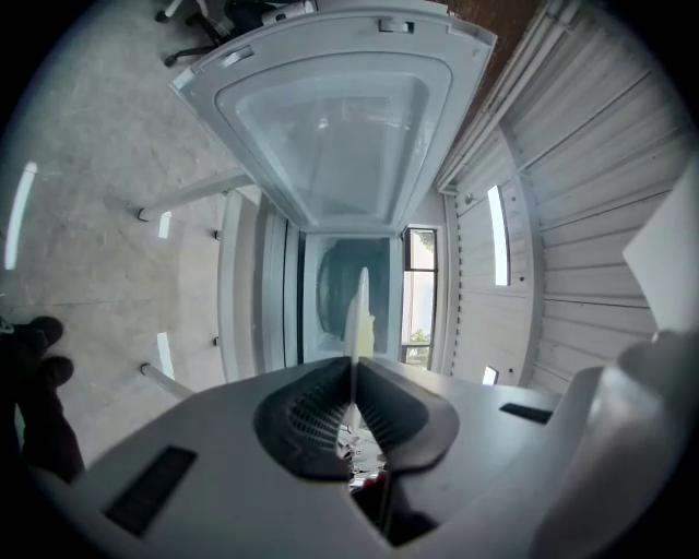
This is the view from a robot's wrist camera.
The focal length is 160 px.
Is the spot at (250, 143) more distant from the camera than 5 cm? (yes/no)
yes

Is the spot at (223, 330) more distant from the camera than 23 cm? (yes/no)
yes

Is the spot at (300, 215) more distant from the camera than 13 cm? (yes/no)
yes

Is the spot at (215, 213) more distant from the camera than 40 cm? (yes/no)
yes

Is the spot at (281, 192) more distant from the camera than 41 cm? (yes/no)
no

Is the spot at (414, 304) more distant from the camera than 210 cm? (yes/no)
yes

